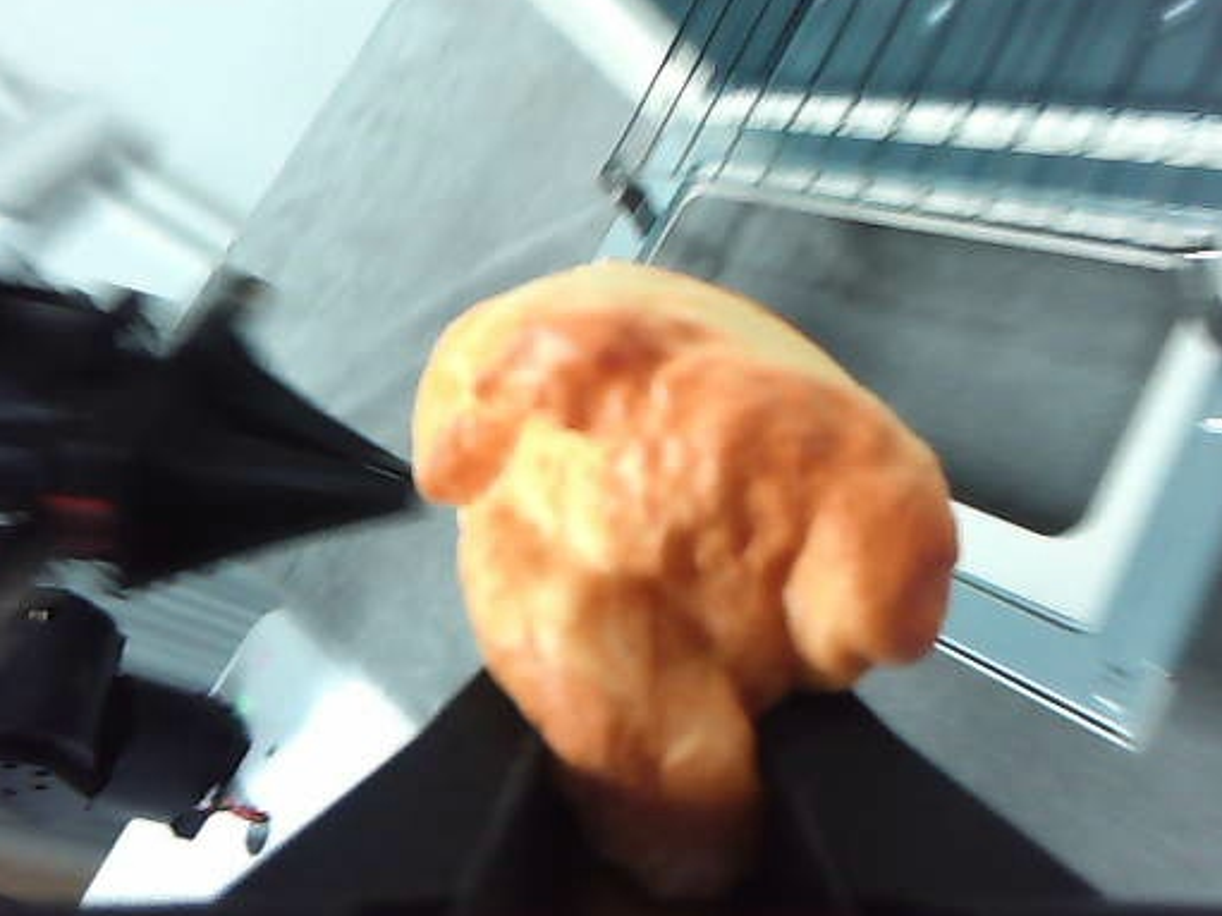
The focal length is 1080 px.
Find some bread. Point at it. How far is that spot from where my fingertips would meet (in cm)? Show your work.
Where the fingertips would meet: at (656, 607), depth ≈ 12.3 cm
Bread: at (663, 520), depth ≈ 8.3 cm
Forward = object depth - fingertip depth = 8.3 - 12.3 = -4.0 cm
Right of the fingertips ≈ 0.0 cm
Down from the fingertips ≈ -1.6 cm
Straight-line distance = √(forward² + right² + down²) = √((-4.0)² + 0.0² + (-1.6)²) = 4.3 cm
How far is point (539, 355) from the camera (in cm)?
8.9
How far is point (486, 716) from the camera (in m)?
0.09
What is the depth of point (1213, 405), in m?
0.29
